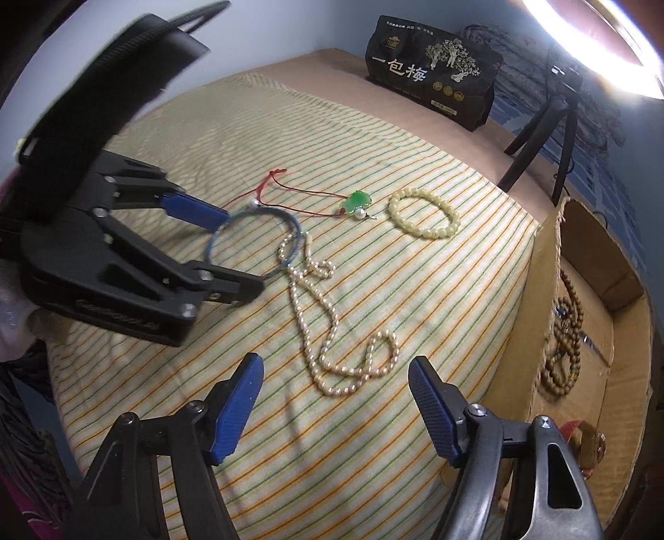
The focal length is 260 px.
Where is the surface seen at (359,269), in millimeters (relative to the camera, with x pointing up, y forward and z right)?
(13, 172, 17)

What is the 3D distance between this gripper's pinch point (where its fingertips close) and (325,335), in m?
0.024

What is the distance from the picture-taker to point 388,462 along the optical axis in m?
0.118

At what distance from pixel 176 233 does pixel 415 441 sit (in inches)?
9.05

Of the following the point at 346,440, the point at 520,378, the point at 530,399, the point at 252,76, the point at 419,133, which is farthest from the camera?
the point at 252,76

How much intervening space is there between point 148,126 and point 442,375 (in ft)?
1.692

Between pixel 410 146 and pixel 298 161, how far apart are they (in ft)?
0.419

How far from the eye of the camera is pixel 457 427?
0.216ft

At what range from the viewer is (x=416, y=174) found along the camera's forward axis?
0.225 m

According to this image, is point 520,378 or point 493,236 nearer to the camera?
point 520,378

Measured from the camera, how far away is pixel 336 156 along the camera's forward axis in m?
0.229

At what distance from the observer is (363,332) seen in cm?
15.2

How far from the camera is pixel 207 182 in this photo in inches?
8.12

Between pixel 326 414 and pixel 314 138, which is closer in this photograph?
pixel 326 414

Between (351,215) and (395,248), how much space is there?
0.043 meters

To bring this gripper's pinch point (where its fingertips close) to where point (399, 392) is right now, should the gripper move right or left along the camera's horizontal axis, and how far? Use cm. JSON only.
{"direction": "right", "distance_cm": 3.6}

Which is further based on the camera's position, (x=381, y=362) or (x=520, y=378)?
(x=381, y=362)

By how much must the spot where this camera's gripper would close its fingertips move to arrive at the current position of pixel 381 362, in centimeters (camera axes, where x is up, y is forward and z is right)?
(-0.7, 1.5, 2.7)

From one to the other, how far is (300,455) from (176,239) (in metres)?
0.182

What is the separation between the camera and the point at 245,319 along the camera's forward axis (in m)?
0.151

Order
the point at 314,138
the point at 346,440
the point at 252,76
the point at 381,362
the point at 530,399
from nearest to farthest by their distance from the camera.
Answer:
1. the point at 530,399
2. the point at 346,440
3. the point at 381,362
4. the point at 314,138
5. the point at 252,76

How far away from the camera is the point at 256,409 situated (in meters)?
0.128

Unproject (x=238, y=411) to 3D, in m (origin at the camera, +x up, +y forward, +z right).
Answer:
(-0.045, 0.082, -0.035)

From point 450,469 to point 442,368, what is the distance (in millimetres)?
65

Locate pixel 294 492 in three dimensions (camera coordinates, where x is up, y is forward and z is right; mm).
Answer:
(-113, 107, -22)

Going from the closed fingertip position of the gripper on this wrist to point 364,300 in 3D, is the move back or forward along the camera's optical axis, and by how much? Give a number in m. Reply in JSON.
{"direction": "forward", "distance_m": 0.032}

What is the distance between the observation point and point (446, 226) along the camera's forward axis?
198mm
